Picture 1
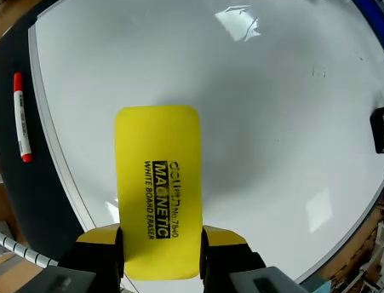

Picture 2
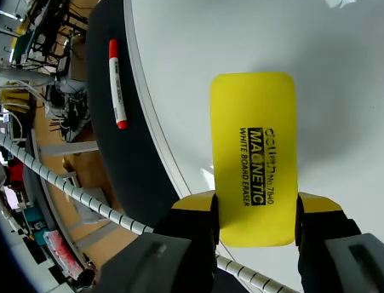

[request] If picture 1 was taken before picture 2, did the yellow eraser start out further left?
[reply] yes
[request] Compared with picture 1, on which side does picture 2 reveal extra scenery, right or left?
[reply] left
